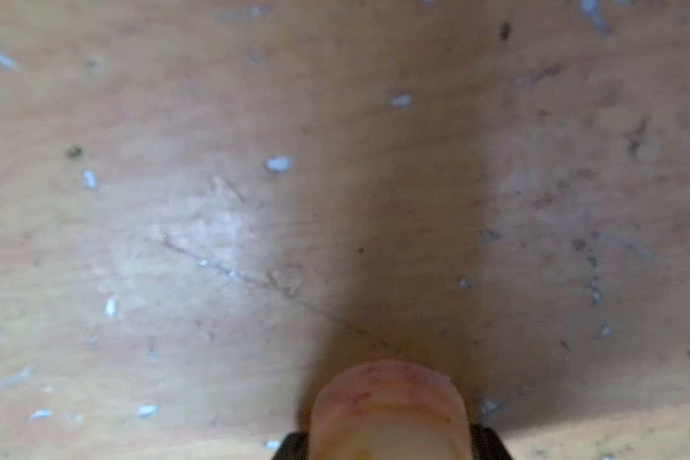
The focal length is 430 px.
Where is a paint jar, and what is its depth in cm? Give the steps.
Location: (390, 427)
Opposite edges: (309, 440), (469, 440)
Apparent size = 469 - 309 = 160 px
Real size ≈ 3.1 cm
Depth = focal length × real size / apparent size = 430 × 3.1 / 160 = 8.3 cm
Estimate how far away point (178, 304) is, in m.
0.080
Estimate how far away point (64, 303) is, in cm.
7.9
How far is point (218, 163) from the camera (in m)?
0.068
